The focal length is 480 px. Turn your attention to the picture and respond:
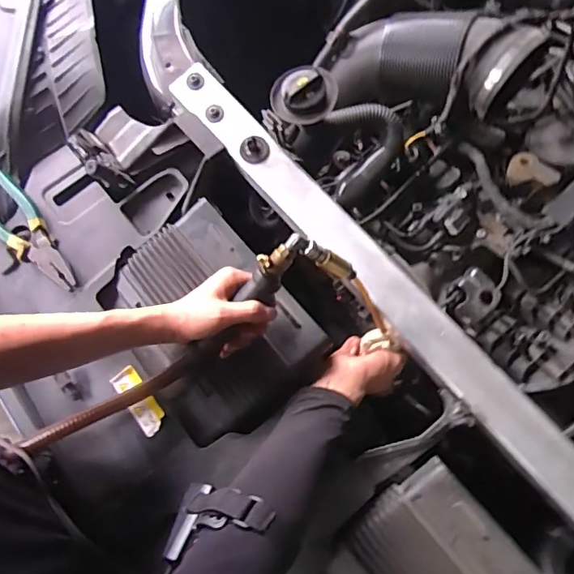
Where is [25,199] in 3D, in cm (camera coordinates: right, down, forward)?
(-32.2, -10.7, 58.9)

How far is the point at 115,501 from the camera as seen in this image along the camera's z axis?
513 mm

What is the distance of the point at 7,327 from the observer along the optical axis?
42.4 cm

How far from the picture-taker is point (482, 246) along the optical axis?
2.117 feet

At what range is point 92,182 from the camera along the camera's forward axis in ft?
2.010

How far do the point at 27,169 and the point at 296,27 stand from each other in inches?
19.34

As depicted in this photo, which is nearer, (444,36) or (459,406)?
(459,406)

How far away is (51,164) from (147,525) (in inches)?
18.07

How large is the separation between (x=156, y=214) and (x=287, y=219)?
0.174m

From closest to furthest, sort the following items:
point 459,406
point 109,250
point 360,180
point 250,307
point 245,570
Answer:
point 245,570 → point 250,307 → point 459,406 → point 109,250 → point 360,180

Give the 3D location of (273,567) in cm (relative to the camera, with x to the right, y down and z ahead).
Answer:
(-1.0, 20.7, 34.9)

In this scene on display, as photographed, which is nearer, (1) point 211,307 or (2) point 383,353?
(1) point 211,307

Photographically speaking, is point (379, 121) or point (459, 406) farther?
point (379, 121)

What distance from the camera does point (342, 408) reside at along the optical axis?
0.483 metres

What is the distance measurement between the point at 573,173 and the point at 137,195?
56.4cm

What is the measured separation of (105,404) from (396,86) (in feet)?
1.783

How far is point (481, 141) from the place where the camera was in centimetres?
70.0

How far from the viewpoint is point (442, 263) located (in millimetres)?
657

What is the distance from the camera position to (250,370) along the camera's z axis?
0.515 metres

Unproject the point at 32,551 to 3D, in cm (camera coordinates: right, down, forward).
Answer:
(-18.9, 19.7, 34.6)

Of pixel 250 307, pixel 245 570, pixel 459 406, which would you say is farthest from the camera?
pixel 459 406

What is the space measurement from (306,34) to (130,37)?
0.286 m

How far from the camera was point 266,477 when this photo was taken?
40.4cm
